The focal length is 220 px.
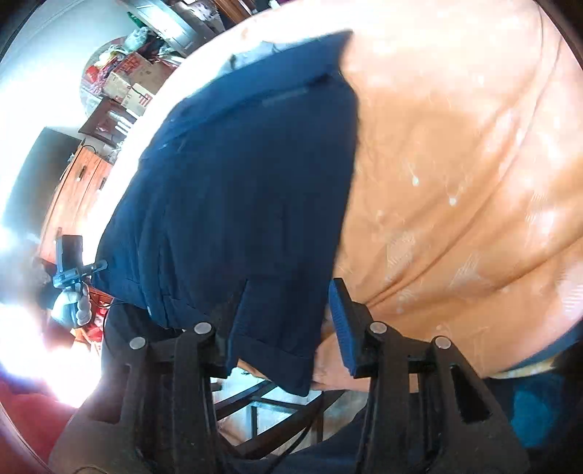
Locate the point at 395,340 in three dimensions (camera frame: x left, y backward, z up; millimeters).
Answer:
(-40, -71, -38)

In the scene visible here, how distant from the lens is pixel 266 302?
182 millimetres

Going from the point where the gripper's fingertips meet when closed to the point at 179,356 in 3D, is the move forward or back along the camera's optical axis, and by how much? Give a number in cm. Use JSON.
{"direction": "back", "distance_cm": 6.7}

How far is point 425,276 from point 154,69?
235.0cm

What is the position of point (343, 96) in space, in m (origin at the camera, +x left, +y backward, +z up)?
(-0.069, -0.238, 0.179)

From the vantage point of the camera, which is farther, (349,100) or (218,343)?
(349,100)

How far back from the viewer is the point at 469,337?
0.370 feet

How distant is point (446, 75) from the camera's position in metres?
0.178

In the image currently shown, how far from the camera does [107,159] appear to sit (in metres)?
1.266

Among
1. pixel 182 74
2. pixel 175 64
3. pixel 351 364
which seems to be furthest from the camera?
pixel 175 64

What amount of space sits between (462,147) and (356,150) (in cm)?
10.9

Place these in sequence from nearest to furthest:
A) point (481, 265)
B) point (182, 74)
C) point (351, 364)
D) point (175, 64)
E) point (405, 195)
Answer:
point (351, 364) < point (481, 265) < point (405, 195) < point (182, 74) < point (175, 64)

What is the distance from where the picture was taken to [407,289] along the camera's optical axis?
15.0 centimetres

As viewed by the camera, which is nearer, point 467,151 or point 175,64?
point 467,151

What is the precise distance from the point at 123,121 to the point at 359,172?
2022 mm

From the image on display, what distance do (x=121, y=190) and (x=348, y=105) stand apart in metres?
0.680

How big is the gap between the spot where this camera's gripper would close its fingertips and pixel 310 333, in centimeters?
5.8

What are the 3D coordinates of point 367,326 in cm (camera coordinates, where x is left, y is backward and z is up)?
(-3.1, -8.0, -3.5)

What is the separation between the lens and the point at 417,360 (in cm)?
6.2

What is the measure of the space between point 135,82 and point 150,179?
1.751m

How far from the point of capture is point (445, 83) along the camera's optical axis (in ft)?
0.582

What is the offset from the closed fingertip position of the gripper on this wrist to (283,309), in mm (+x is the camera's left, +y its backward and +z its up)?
(6, -49, -22)

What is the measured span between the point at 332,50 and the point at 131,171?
0.652 metres

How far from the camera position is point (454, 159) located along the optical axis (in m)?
0.147

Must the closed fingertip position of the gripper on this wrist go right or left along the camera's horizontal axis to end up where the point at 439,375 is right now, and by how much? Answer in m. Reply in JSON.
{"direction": "right", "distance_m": 0.049}

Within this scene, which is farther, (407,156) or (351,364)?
(407,156)

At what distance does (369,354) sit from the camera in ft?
0.227
